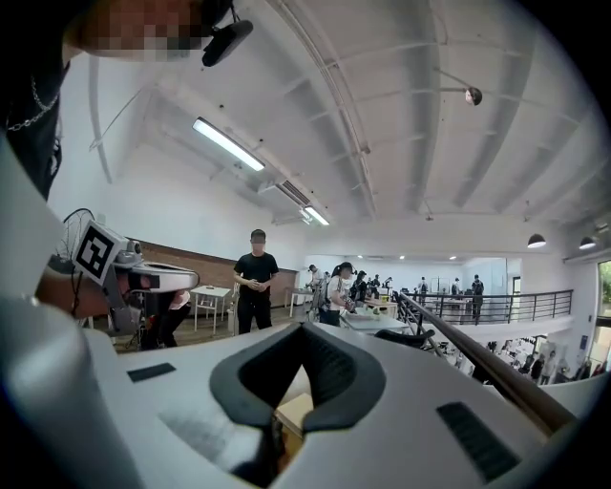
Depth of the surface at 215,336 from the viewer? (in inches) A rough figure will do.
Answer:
The surface at 215,336 sits about 76 in away.
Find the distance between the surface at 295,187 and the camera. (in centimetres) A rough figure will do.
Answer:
248 cm or so.
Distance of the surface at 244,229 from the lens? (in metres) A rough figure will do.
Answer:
Maybe 3.41 m.
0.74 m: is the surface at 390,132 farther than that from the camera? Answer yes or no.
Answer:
yes
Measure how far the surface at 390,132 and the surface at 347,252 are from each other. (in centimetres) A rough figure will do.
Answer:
It comes to 359 cm.
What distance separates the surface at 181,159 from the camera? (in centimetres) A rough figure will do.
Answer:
187 cm, roughly.
